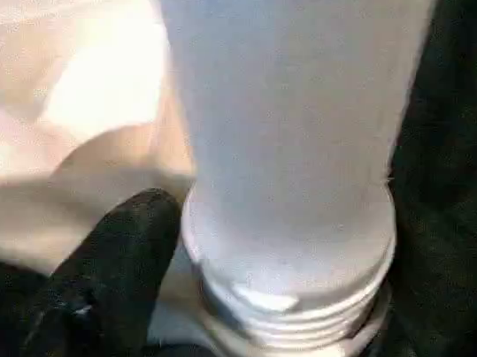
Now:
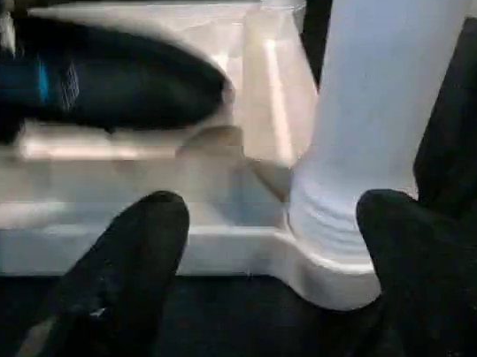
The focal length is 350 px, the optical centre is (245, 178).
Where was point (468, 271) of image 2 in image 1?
on the gripper
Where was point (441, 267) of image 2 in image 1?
on the gripper
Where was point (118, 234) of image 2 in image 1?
on the gripper
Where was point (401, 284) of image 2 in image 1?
on the gripper
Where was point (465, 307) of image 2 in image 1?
on the gripper
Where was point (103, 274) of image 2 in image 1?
on the gripper
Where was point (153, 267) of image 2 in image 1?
on the gripper
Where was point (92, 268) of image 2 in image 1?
on the gripper
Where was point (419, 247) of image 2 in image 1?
on the gripper
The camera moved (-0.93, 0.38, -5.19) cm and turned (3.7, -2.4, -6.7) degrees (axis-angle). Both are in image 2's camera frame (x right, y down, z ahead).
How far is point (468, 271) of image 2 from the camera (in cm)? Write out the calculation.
Same point in image 1: it moves with the camera, so can't triangulate
Depth ≈ 6.7 cm
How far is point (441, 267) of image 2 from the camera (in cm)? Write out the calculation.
Same point in image 1: it moves with the camera, so can't triangulate
Depth ≈ 7.0 cm
